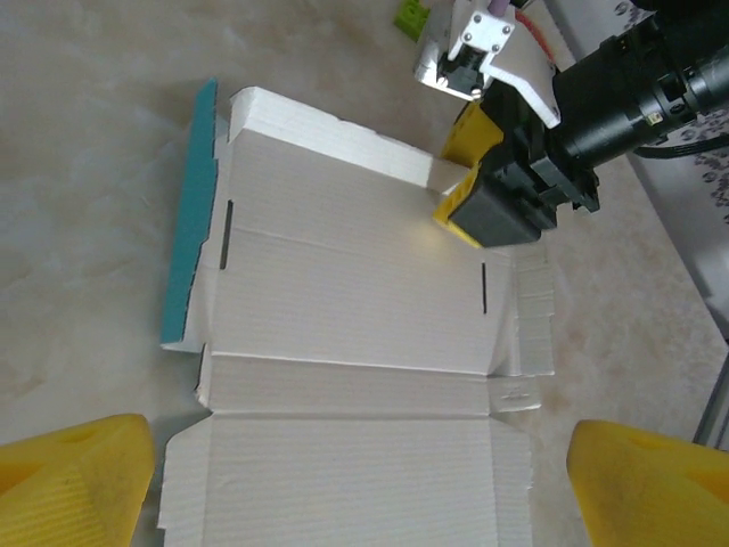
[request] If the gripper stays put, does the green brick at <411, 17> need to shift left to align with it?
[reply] yes
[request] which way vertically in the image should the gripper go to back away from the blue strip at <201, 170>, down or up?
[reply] down
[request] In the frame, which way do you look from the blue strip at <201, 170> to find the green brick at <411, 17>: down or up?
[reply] up
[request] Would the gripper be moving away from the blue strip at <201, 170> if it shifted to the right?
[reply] yes
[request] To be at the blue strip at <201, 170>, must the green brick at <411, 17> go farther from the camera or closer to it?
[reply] closer
